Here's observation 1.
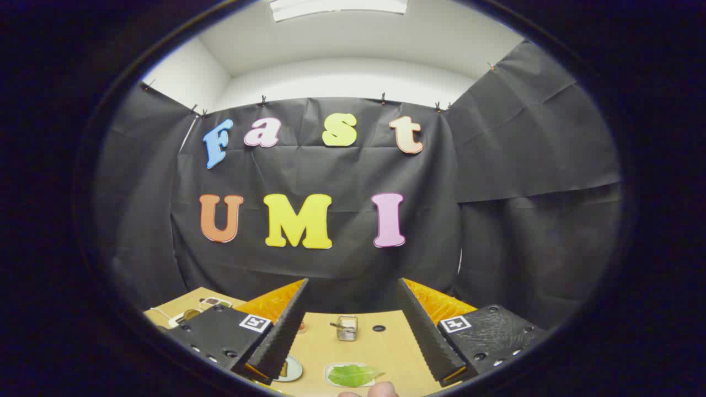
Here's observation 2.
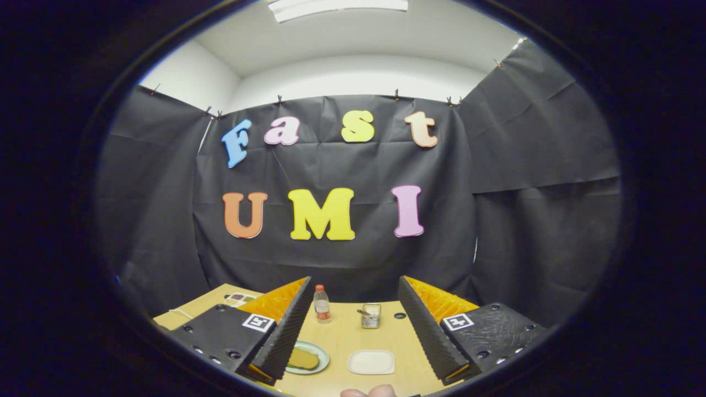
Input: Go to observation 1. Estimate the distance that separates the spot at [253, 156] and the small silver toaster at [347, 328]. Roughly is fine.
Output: 110 cm
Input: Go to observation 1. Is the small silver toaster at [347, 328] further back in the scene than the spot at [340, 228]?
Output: nope
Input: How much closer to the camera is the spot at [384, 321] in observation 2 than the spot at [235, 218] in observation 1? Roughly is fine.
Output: 24 cm
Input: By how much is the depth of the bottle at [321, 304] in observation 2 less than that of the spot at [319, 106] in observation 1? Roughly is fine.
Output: 38 cm
